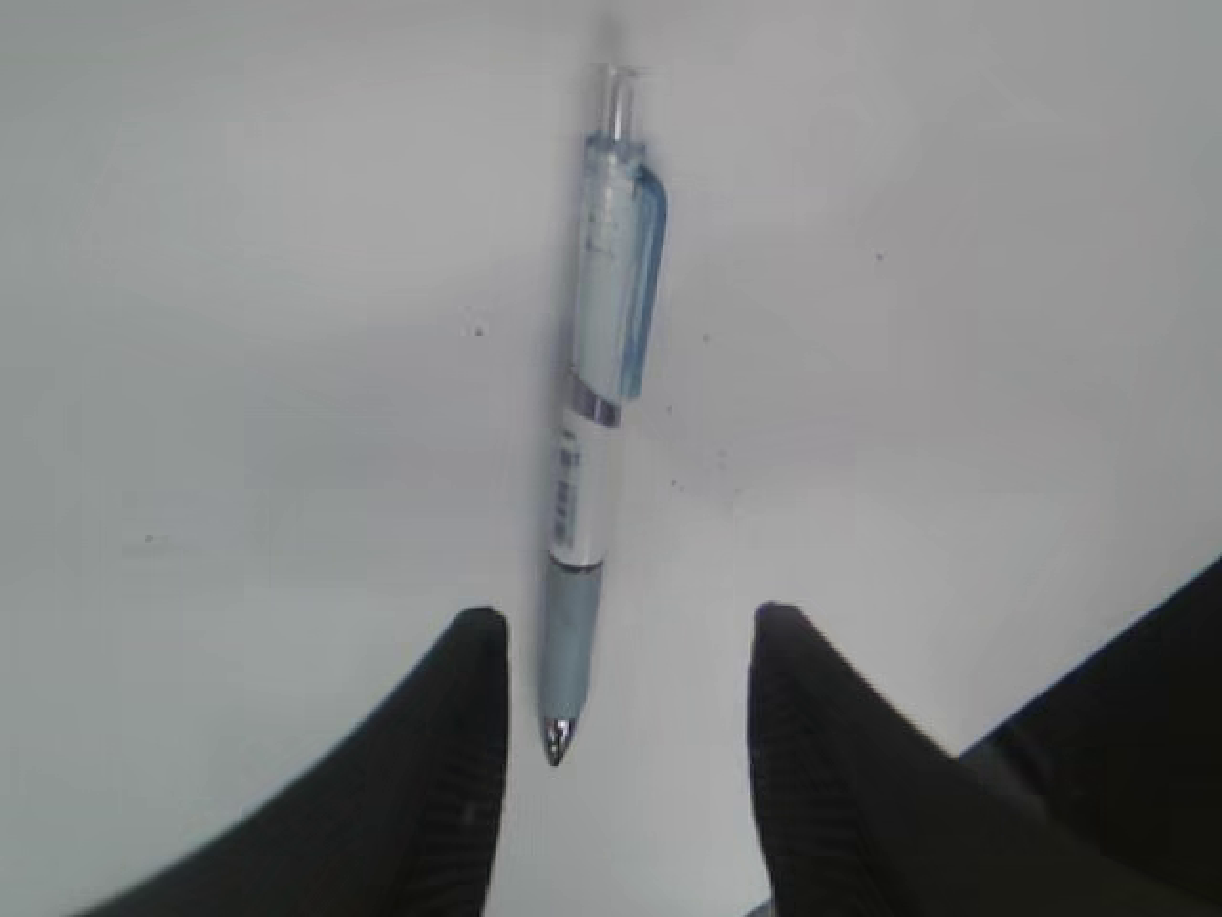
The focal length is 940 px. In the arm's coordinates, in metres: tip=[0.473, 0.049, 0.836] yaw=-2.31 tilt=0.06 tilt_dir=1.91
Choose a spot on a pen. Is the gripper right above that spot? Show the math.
Pen: at (594, 402)
Spot straight below the gripper: (636, 429)
Offset right in the picture: about -0.008 m
Offset up in the picture: about 0.009 m
Picture right, in the arm's axes = (cos(yaw), sin(yaw)) = (cos(-2.31), sin(-2.31)) = (-0.674, -0.739)
Picture up, in the arm's axes = (-sin(yaw), cos(yaw)) = (0.739, -0.674)
Move = offset right * picture right + offset up * picture up = -0.008 * (-0.674, -0.739) + 0.009 * (0.739, -0.674) = (0.012, 0.000) m
Target = tip + move = (0.473, 0.049) + (0.012, 0.000) = (0.485, 0.049) m
Length of the move = sqrt(0.012^2 + 0.000^2) = 0.012 m
Lined up (within 0.02 m)? 0.012 < 0.02, so yes
